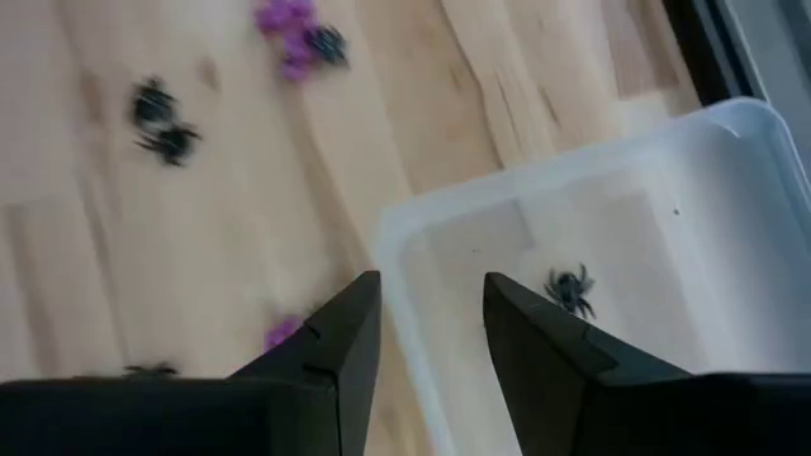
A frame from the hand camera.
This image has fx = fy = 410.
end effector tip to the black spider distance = 14.5 centimetres.
